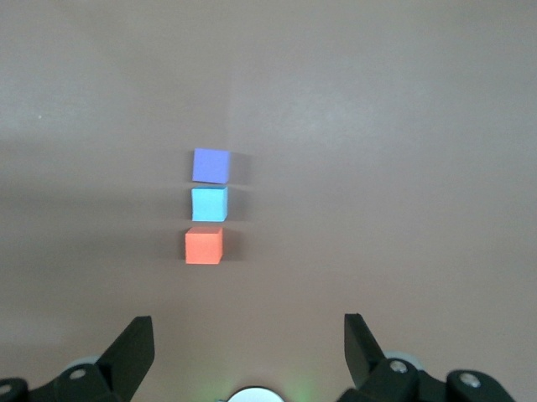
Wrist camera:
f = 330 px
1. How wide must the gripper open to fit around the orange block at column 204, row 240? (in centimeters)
7.1 centimeters
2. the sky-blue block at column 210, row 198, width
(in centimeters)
6.4 centimeters
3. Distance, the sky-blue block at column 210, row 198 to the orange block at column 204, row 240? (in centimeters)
8.4 centimeters
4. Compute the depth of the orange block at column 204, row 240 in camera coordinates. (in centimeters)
62.5 centimeters
